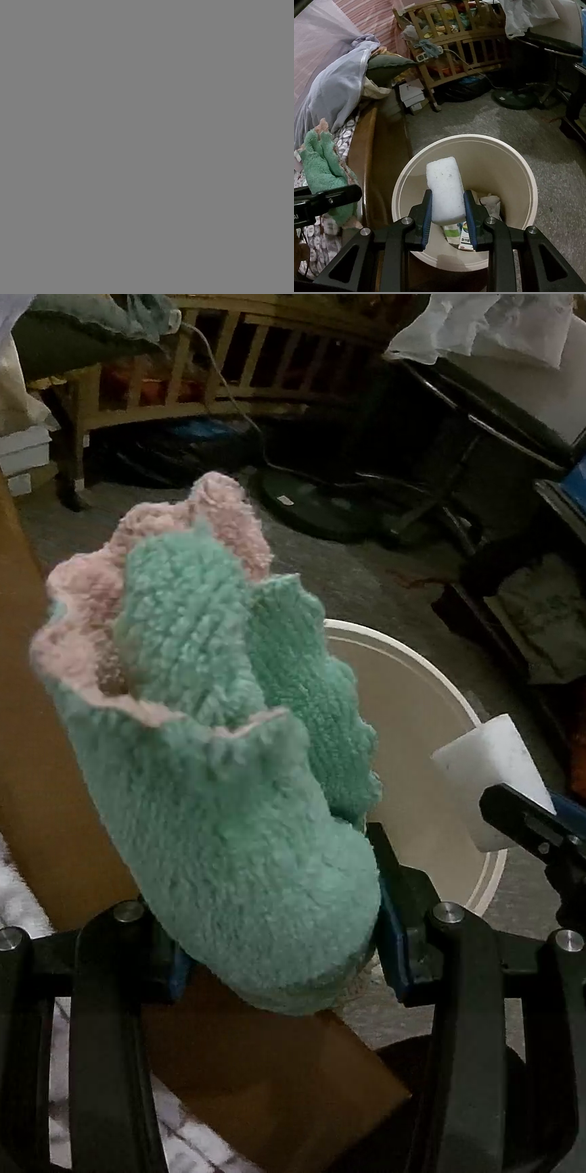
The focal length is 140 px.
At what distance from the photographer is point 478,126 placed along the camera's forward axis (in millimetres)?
823

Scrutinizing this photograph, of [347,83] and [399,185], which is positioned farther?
[347,83]

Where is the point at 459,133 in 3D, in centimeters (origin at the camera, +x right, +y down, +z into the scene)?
(11.8, -7.9, 83.5)

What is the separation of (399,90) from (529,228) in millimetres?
1285

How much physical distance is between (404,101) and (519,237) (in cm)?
107.7

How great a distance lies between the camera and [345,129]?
0.338 metres

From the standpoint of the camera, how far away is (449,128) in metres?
0.882

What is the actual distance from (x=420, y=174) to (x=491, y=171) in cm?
17.8

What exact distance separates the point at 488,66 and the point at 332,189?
110.5 cm

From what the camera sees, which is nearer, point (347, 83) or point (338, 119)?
point (347, 83)

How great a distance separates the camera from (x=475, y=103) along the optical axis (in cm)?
98.0

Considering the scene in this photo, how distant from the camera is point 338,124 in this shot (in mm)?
351

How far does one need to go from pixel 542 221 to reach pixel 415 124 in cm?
98.7

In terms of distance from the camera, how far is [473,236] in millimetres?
66

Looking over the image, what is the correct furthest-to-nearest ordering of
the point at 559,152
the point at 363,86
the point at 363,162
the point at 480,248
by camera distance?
the point at 559,152 → the point at 363,86 → the point at 363,162 → the point at 480,248

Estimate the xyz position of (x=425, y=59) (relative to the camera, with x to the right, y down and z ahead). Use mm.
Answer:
(-97, -544, 749)

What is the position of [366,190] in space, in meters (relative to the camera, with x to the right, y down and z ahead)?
(-0.116, 0.067, 0.187)

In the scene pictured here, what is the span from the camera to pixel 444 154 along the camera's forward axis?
32.2 cm

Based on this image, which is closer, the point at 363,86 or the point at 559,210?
the point at 363,86

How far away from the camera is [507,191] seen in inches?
12.18

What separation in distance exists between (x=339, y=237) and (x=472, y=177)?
356 millimetres

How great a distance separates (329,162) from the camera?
0.374 feet

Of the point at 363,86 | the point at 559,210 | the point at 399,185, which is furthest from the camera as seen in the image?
the point at 559,210
